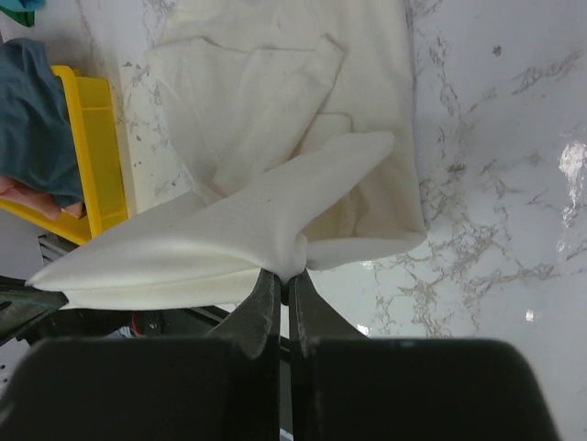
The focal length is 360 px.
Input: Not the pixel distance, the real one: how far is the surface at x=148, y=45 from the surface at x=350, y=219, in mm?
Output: Roughly 321 mm.
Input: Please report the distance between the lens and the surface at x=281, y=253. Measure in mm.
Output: Roughly 133 mm.
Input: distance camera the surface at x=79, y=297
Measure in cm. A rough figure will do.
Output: Roughly 27 cm.
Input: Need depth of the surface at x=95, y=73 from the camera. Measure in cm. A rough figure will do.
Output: Roughly 49 cm.
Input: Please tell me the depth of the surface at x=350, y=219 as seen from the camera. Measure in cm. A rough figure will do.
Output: Roughly 31 cm.
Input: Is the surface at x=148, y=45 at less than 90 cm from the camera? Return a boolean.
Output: True
